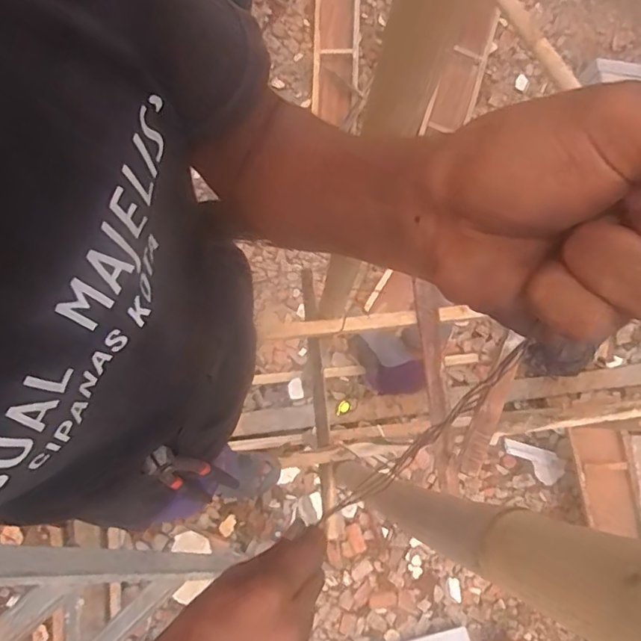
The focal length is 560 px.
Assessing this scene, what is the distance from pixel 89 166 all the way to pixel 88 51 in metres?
0.05

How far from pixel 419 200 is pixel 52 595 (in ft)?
4.87

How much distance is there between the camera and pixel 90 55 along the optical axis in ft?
0.75

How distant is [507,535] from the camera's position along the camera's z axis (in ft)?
1.33

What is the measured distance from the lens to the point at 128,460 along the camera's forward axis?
437 millimetres

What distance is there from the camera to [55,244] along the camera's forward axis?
0.24m

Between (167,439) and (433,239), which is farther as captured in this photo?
(167,439)

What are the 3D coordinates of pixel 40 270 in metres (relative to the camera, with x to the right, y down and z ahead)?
(-0.118, -0.021, 0.235)

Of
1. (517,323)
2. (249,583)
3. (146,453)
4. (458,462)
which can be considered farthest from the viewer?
(458,462)

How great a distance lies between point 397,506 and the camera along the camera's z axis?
29.26 inches

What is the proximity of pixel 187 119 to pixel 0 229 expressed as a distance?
13.8cm

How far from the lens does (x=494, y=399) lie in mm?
1563

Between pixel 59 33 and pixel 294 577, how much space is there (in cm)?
32.0

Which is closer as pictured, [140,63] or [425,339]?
[140,63]

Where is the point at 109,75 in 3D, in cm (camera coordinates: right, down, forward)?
(-9.1, -10.6, 24.1)

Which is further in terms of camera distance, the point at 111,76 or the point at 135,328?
the point at 135,328

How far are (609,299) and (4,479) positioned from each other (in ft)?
0.90

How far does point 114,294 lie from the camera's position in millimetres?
286

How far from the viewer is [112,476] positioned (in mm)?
432

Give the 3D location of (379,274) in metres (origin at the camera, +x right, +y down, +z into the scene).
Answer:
(0.179, -0.139, 1.683)

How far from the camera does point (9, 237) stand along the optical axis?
0.704 ft

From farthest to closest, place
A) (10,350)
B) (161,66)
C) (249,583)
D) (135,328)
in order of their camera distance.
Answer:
(249,583) > (135,328) > (161,66) > (10,350)
